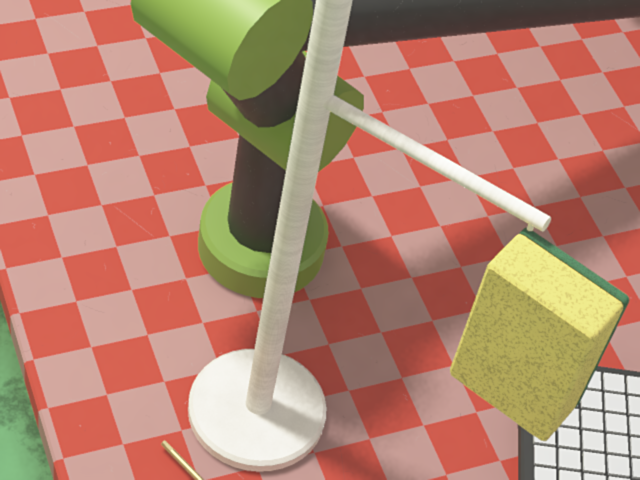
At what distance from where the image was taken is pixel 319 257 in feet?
4.189

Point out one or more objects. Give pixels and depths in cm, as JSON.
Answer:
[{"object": "sponge", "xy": [537, 333], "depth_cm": 88.0}]

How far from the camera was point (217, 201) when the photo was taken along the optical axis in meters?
1.292

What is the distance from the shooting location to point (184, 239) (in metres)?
1.308

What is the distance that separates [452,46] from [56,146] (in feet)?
1.281

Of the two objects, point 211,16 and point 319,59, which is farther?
point 211,16

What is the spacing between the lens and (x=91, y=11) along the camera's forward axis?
1.460m

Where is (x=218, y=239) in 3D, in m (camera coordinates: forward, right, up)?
(1.268, -0.081, 0.000)

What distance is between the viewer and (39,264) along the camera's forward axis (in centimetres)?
127.2

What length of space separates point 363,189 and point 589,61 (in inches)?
11.31

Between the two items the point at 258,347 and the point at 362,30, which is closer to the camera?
the point at 362,30

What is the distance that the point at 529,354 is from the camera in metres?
0.895

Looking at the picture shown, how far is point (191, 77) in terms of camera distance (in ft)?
4.672

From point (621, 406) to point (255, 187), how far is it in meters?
0.333

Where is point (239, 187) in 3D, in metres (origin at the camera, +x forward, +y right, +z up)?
(1.226, -0.062, 0.041)

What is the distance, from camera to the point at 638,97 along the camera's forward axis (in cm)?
148.5

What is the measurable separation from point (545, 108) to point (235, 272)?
370 mm

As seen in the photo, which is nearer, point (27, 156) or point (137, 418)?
point (137, 418)
